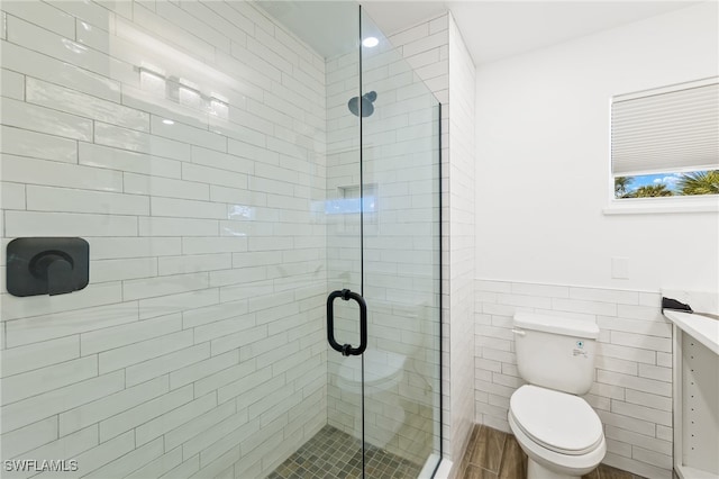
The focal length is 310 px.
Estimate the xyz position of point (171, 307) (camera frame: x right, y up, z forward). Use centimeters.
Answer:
(-70, -25, 114)

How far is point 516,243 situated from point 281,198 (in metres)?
1.61

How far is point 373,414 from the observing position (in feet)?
4.93

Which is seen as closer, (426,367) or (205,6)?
(205,6)

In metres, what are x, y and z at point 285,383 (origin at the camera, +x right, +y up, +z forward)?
(-0.38, -0.75, 1.59)

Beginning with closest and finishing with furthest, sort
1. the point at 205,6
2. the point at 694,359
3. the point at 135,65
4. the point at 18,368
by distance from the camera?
1. the point at 18,368
2. the point at 135,65
3. the point at 205,6
4. the point at 694,359

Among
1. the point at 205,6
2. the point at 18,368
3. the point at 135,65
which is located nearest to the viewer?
the point at 18,368

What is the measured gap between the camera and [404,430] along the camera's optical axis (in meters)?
1.62

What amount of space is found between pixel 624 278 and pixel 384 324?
1.50m

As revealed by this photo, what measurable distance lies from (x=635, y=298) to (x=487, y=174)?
45.6 inches

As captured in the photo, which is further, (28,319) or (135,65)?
(135,65)

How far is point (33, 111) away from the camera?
0.81m

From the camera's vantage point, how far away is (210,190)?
1.31m

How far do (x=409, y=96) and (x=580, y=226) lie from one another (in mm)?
1367

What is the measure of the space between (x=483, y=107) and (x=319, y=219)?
150cm

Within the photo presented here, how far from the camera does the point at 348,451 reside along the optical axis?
149 cm

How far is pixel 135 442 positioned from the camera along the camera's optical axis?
104cm

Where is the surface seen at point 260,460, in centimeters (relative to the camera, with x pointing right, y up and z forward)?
(-46, -102, 142)

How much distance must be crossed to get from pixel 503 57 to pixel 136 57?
220 centimetres

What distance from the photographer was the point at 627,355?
183 cm

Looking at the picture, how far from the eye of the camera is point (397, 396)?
1610 millimetres

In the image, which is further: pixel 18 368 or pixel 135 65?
pixel 135 65

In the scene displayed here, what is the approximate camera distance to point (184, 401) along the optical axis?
1188 mm
